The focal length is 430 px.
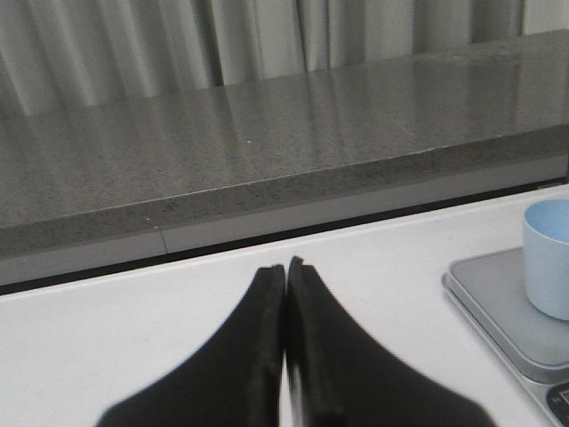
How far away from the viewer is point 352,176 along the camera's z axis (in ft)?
1.892

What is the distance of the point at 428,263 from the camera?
1.707ft

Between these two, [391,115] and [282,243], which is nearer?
[282,243]

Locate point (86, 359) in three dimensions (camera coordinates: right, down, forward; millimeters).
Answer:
(-205, 171, 454)

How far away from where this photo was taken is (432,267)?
1.687ft

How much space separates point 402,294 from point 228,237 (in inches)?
9.76

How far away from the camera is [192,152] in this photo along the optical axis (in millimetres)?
690

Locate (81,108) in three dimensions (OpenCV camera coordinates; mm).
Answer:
(-506, -213, 1090)

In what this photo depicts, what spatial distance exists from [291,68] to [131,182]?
62.3 cm

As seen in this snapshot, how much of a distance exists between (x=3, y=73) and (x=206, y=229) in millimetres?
790

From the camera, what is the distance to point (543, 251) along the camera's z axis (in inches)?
13.84

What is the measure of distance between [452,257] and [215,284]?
0.290 metres

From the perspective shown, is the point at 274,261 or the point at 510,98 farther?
the point at 510,98

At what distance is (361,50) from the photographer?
45.97 inches

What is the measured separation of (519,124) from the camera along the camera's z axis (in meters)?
0.609

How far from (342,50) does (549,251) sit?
87.8 centimetres

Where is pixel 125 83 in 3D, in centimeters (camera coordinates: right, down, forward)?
(-39.7, -27.5, 109.3)

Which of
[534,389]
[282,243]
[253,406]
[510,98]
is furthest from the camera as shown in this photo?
[510,98]

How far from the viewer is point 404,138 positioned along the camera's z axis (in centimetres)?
62.3

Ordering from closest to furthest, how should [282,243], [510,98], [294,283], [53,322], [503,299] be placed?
1. [294,283]
2. [503,299]
3. [53,322]
4. [282,243]
5. [510,98]

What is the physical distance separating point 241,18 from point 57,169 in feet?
1.911

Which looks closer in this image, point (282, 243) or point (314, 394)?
point (314, 394)

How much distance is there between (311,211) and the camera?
1.994 feet
